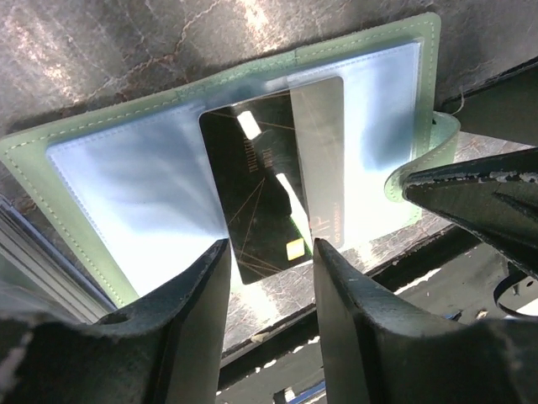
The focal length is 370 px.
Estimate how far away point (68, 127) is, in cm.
11.7
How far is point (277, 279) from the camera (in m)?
0.20
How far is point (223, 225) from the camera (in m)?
0.15
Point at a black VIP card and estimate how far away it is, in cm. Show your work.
Pixel: (261, 172)
Endpoints: (220, 199), (341, 166)
Span in the image = √((341 − 220)² + (199 − 166)²) = 125 px
Physical span ≈ 5.2 cm
Distance from the camera = focal length × physical span ÷ span in the image = 370 × 5.2 ÷ 125 = 15.4 cm
